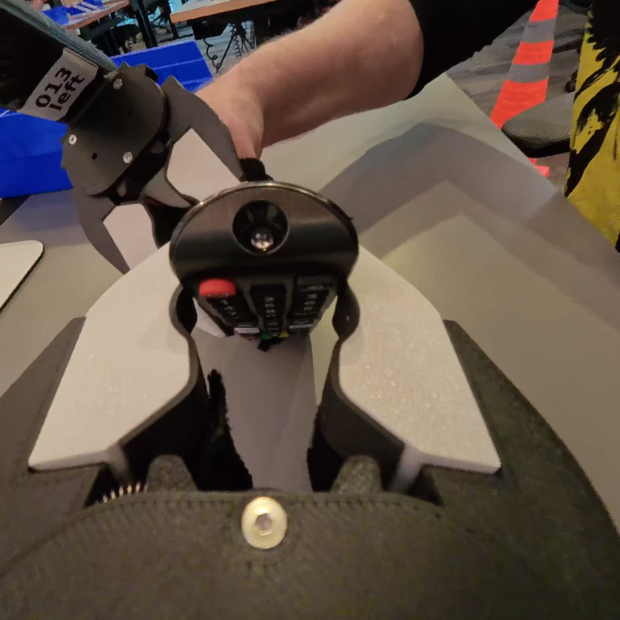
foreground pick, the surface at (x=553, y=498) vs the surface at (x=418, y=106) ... surface at (x=553, y=498)
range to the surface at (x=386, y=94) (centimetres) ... 33
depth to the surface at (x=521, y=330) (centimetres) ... 24
